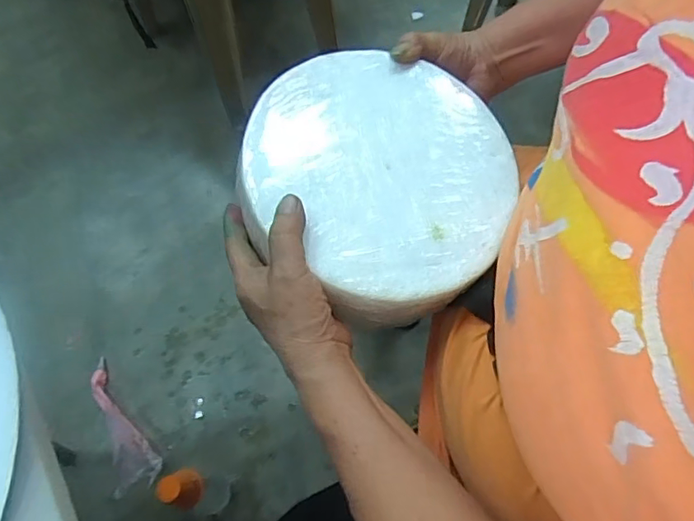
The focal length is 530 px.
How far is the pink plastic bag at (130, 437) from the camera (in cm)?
89.4
